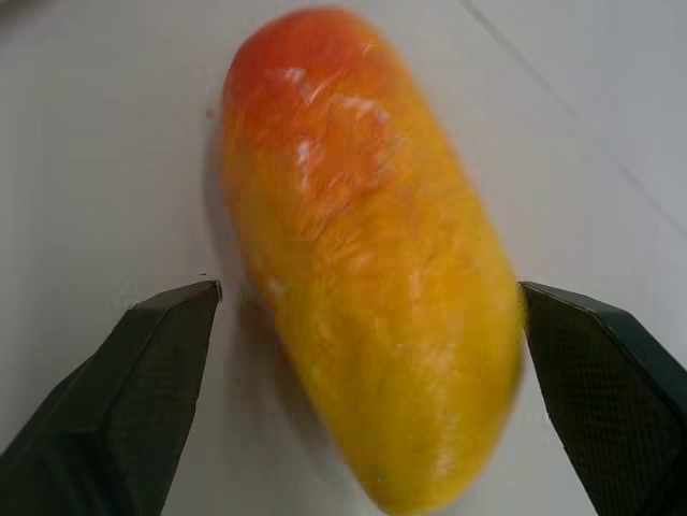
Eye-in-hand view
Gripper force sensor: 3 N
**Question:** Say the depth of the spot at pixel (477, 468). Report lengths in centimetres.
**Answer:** 7.9 centimeters

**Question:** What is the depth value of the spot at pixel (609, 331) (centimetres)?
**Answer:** 6.8 centimeters

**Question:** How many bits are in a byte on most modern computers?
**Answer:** Eight bits

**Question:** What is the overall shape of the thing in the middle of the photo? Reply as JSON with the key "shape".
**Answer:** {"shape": "elongated oval"}

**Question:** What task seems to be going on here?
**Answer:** The gripper seems to be about to pick up the object between its fingers.

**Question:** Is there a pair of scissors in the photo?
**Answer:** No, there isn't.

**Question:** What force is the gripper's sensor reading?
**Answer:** 3 N

